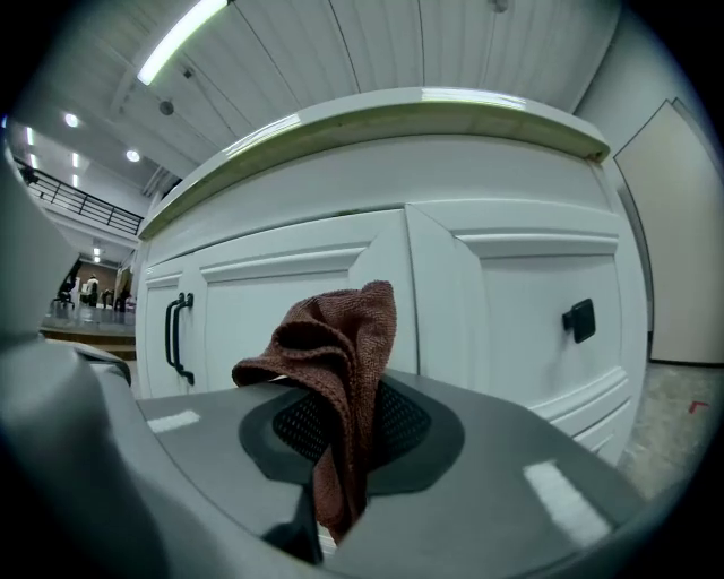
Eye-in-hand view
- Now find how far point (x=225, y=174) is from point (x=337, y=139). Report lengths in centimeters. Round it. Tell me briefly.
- The distance is about 16 cm.
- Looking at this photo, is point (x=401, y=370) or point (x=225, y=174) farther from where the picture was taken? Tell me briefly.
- The more distant is point (x=225, y=174).
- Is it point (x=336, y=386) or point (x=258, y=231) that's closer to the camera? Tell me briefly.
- Closer: point (x=336, y=386)
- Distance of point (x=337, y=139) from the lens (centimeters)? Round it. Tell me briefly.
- Point (x=337, y=139) sits about 15 cm away.
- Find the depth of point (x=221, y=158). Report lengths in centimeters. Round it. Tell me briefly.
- Depth: 16 cm.
